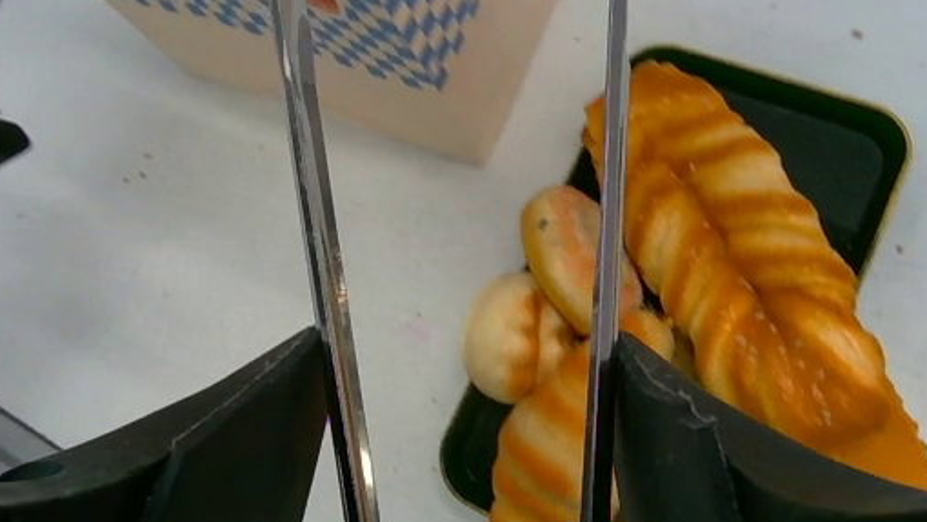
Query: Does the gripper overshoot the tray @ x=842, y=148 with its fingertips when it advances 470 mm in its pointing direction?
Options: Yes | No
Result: Yes
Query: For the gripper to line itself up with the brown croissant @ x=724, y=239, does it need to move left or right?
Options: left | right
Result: right
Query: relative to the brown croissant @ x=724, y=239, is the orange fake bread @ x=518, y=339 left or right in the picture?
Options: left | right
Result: left
